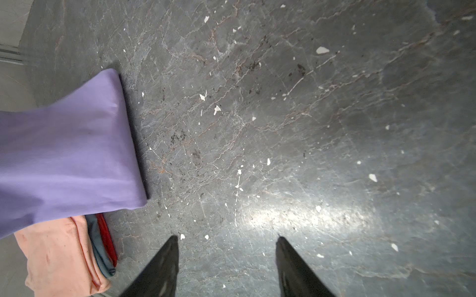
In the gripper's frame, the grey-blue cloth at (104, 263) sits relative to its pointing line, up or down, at 29.3 centimetres down.
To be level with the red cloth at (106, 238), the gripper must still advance 20.2 centimetres.
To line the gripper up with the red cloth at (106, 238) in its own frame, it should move 28.1 centimetres left and 26.5 centimetres down.
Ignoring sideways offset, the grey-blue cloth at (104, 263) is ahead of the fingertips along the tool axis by 16.5 centimetres.
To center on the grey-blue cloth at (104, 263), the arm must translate left.
